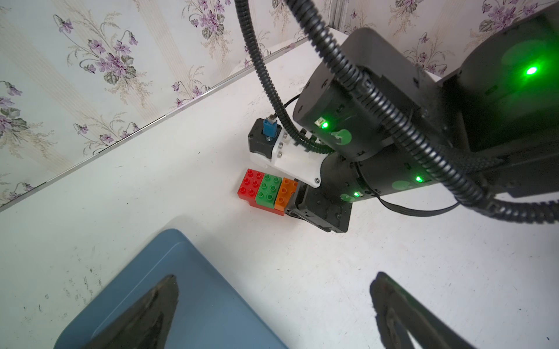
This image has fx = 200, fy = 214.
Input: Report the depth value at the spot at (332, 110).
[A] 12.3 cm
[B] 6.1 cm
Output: [A]
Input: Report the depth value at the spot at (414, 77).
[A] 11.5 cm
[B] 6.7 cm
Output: [A]
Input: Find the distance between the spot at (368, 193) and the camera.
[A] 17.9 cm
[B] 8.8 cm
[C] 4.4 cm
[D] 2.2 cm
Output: [A]
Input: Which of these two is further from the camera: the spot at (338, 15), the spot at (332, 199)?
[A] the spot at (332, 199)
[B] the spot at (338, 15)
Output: [B]
